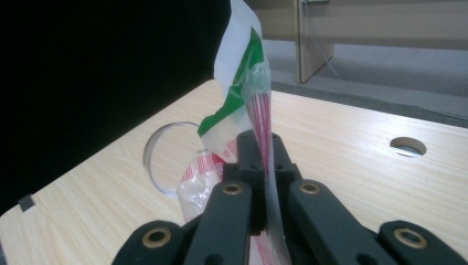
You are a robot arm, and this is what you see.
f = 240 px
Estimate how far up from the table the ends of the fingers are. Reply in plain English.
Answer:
I'd estimate 9.1 inches.
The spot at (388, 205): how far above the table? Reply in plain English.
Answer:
Its height is 0.0 inches.
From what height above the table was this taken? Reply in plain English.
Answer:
It's 12.1 inches up.
